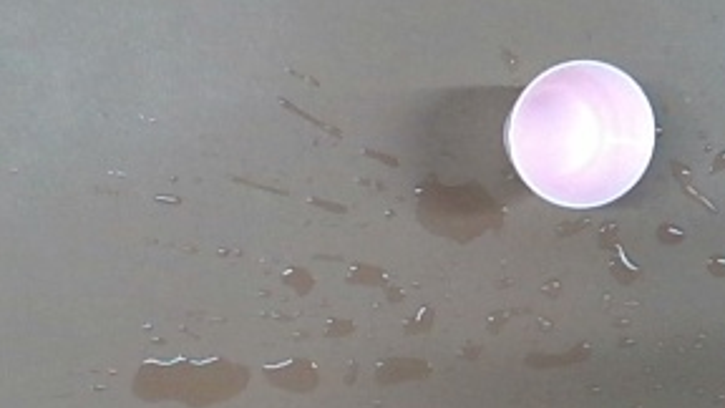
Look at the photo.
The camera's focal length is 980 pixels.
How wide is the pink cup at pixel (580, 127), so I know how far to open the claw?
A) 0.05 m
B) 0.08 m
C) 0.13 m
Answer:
B
